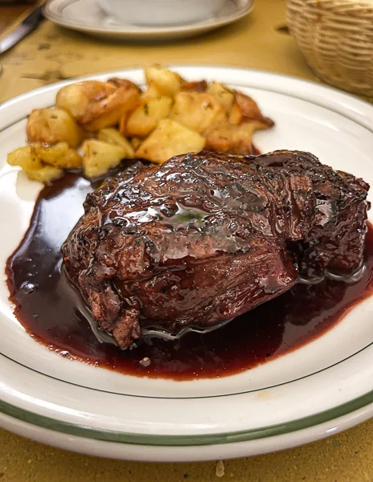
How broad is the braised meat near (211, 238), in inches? 2.9 inches
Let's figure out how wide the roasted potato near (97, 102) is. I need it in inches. 1.2 inches
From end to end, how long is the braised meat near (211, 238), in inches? 5.3 inches
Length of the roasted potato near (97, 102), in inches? 1.9 inches
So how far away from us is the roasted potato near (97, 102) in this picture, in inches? 15.8 inches
